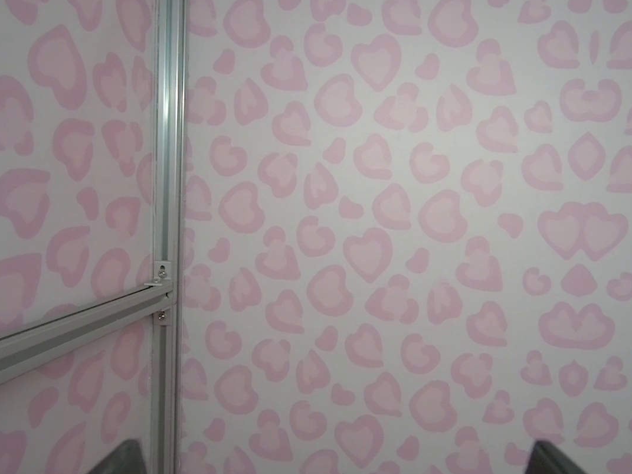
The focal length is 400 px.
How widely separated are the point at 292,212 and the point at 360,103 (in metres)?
0.182

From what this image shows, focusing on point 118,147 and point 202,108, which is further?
point 202,108

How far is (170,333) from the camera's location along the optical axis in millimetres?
598

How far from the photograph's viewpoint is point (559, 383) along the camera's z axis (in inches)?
22.07

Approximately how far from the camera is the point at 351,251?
23.35 inches

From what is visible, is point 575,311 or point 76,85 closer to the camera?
point 76,85

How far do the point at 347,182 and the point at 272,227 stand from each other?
0.129 meters

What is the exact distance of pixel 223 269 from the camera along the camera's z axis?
616mm

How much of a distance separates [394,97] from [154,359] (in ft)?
1.665

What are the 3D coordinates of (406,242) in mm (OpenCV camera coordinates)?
(135, 8, 583)

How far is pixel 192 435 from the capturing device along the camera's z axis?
0.635 m

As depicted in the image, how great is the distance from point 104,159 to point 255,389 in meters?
0.371

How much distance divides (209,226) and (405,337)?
1.100ft

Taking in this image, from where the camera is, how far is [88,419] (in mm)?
480

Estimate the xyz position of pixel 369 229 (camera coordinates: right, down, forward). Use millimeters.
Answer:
(80, -10, 589)

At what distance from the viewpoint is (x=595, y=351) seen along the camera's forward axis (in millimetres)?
553

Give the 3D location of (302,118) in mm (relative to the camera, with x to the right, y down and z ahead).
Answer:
(-20, -166, 593)

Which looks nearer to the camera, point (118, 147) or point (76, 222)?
point (76, 222)

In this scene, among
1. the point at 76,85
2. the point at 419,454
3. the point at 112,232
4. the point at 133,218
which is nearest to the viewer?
the point at 76,85

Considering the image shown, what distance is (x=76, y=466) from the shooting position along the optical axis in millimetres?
465

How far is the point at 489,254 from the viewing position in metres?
0.569

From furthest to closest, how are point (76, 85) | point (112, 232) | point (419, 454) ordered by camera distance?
point (419, 454) > point (112, 232) > point (76, 85)

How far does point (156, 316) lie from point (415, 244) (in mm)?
392
